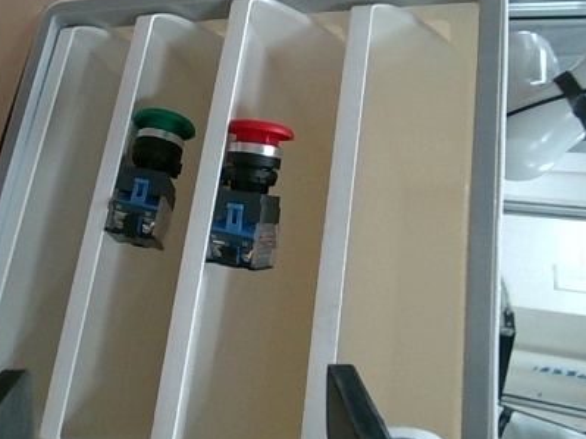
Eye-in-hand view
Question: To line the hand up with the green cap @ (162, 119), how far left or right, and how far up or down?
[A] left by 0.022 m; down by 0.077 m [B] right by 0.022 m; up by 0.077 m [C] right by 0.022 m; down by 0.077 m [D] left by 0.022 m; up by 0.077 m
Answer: [D] left by 0.022 m; up by 0.077 m

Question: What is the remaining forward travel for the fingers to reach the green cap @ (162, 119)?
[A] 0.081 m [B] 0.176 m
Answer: [B] 0.176 m

